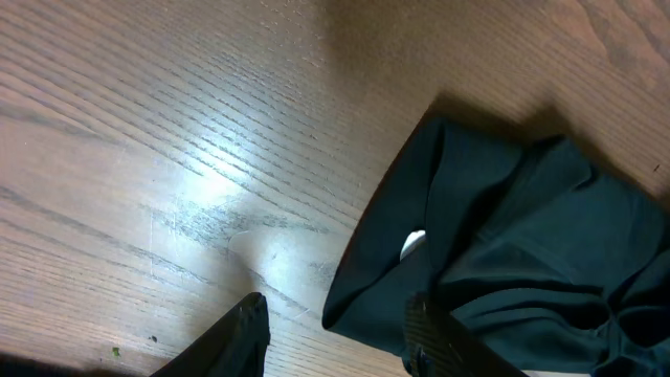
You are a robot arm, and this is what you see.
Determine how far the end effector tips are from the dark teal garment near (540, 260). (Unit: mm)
approx 201 mm
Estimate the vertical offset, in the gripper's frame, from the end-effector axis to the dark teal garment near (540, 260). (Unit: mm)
down: 76 mm
